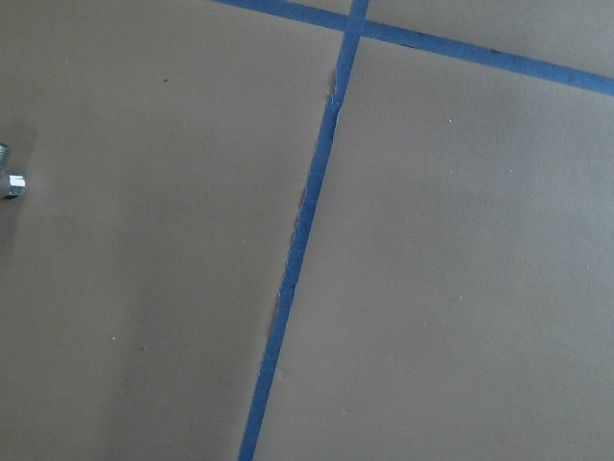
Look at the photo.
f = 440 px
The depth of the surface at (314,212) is 11.4 inches.
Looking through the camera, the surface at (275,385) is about 11.8 inches away.
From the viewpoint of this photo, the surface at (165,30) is 11.3 inches away.
